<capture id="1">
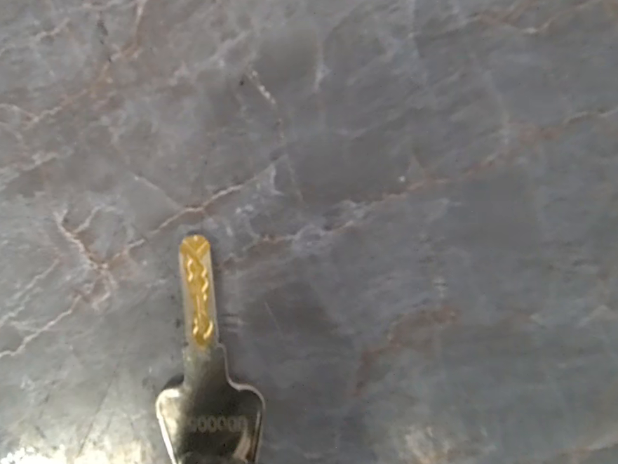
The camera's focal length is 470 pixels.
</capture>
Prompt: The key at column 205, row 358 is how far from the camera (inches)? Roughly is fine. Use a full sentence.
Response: In this image, the depth of the key at column 205, row 358 is roughly 4 inches.

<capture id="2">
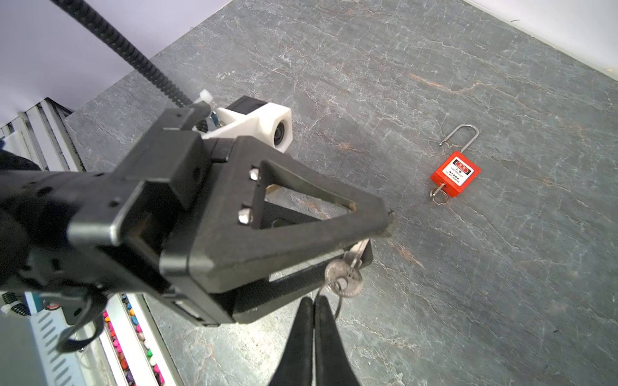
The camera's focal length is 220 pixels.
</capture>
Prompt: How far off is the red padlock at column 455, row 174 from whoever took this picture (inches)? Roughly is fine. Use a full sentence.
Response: The red padlock at column 455, row 174 is at a depth of 11 inches.

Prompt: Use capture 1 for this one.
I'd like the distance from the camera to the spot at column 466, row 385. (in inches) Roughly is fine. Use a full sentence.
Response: The distance from the camera to the spot at column 466, row 385 is 4 inches.

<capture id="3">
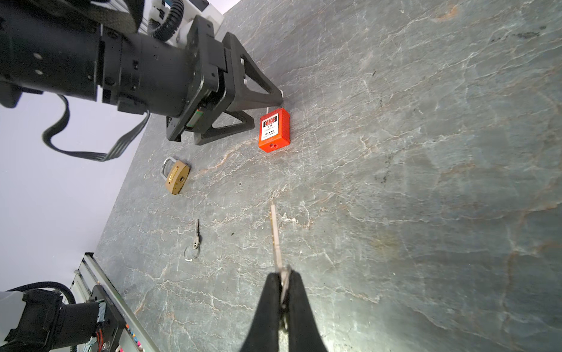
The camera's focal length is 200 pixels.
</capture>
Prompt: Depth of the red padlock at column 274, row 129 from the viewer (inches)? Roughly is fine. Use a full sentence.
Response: The camera is separated from the red padlock at column 274, row 129 by 10 inches.

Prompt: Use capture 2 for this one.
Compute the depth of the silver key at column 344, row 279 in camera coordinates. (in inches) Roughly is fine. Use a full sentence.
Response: Looking through the camera, the silver key at column 344, row 279 is about 4 inches away.

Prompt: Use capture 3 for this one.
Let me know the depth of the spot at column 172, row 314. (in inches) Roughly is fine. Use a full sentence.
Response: The spot at column 172, row 314 appears at a camera distance of 12 inches.

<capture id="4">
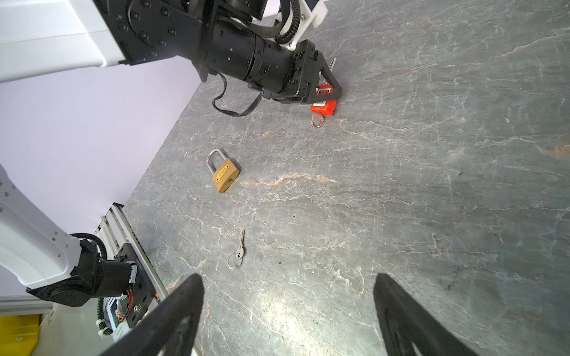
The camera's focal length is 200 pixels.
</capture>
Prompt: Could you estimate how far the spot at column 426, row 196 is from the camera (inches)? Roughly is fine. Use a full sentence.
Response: Seen from the camera, the spot at column 426, row 196 lies at a depth of 9 inches.

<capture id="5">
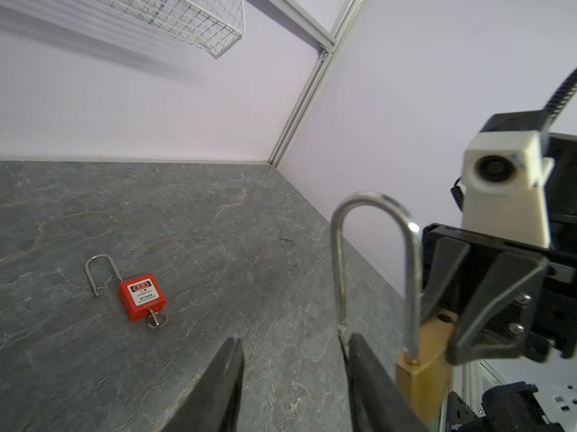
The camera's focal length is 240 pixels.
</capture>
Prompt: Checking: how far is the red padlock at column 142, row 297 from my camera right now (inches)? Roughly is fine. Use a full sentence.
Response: Judging by eye, the red padlock at column 142, row 297 is 12 inches from the camera.

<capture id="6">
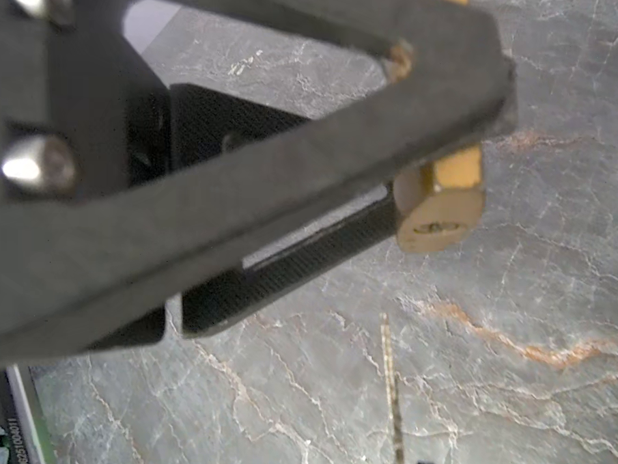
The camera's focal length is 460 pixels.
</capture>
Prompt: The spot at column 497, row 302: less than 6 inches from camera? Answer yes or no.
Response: No.

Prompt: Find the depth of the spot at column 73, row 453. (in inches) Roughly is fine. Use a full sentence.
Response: From the lens, the spot at column 73, row 453 is about 14 inches away.

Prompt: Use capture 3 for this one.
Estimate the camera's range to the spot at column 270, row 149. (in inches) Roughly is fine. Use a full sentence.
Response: Along the camera's viewing axis, the spot at column 270, row 149 is 11 inches out.

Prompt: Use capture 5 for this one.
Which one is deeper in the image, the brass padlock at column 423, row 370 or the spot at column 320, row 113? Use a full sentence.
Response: From the camera's viewpoint, the farther of the spot at column 320, row 113 and the brass padlock at column 423, row 370 is the spot at column 320, row 113.

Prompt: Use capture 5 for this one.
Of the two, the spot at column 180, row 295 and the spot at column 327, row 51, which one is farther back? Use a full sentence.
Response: From the camera's viewpoint, the farther of the spot at column 180, row 295 and the spot at column 327, row 51 is the spot at column 327, row 51.

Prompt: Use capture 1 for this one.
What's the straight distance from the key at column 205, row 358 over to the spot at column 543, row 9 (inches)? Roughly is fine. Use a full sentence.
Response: Measured in 3D, the distance from the key at column 205, row 358 to the spot at column 543, row 9 is 4 inches.

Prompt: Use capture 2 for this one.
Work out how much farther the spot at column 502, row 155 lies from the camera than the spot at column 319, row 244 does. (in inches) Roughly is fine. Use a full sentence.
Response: The spot at column 502, row 155 is more remote from the camera than the spot at column 319, row 244 by 9 inches.

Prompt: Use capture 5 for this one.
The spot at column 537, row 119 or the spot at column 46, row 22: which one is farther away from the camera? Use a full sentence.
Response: Between the spot at column 537, row 119 and the spot at column 46, row 22, the more distant from the lens is the spot at column 46, row 22.

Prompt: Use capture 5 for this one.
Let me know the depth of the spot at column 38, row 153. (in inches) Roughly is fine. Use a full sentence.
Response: The spot at column 38, row 153 sits 16 inches from the camera.

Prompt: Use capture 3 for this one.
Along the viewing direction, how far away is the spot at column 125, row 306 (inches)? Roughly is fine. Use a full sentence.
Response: The camera is separated from the spot at column 125, row 306 by 15 inches.

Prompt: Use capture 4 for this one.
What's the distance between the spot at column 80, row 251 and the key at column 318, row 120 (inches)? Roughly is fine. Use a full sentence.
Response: The spot at column 80, row 251 and the key at column 318, row 120 sit about 18 inches from each other.

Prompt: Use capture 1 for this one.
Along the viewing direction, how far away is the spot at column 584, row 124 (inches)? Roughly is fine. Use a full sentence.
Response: The z-distance from the camera to the spot at column 584, row 124 is 4 inches.

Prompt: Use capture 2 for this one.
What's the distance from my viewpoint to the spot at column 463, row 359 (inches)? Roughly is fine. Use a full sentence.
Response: The z-distance from the camera to the spot at column 463, row 359 is 9 inches.

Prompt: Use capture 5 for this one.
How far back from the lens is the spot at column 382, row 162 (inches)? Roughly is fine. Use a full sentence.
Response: The range from the camera to the spot at column 382, row 162 is 28 inches.

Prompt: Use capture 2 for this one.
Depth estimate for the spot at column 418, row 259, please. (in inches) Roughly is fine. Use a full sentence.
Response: In camera coordinates, the spot at column 418, row 259 has a depth of 11 inches.

